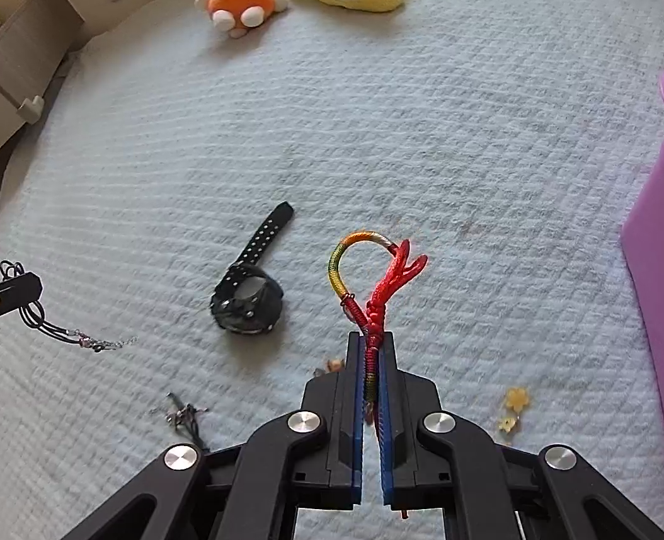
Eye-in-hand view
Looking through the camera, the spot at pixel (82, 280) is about 45.7 cm away.
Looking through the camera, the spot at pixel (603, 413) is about 24.4 cm away.
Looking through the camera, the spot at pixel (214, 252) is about 40.5 cm away.
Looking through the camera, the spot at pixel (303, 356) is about 33.7 cm away.
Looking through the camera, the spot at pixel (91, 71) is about 71.5 cm away.
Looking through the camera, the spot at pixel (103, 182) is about 51.6 cm away.
